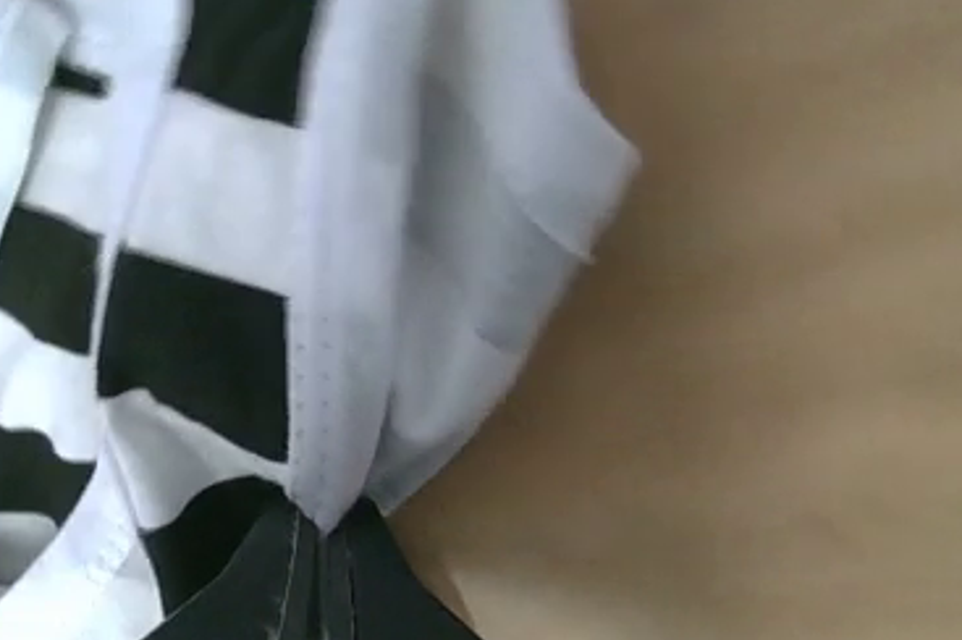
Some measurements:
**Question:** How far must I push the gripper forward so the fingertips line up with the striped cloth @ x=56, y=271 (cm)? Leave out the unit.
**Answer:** 2.8

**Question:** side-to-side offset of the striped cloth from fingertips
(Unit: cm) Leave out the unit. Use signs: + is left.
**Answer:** 3.9

